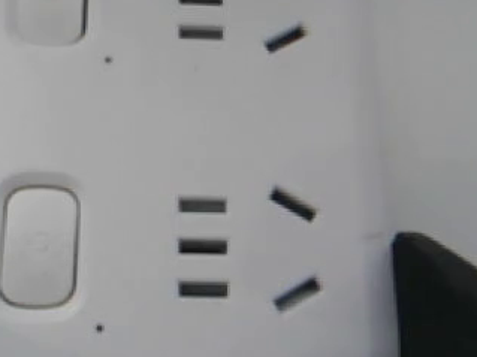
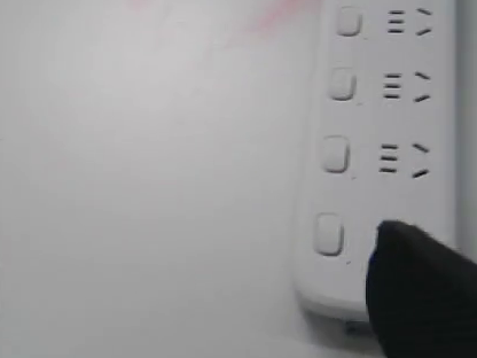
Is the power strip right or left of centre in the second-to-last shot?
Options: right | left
left
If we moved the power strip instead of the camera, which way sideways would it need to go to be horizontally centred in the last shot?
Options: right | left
left
